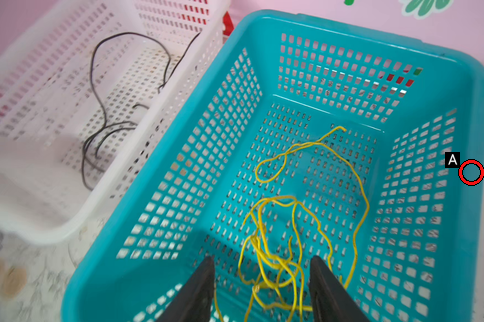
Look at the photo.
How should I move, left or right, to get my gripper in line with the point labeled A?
The point labeled A is positioned to the gripper's right.
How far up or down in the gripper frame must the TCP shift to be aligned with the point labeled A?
In the gripper's own frame, the point labeled A's up/down displacement from the approach line is 16 millimeters up.
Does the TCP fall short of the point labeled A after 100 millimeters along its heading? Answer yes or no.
No
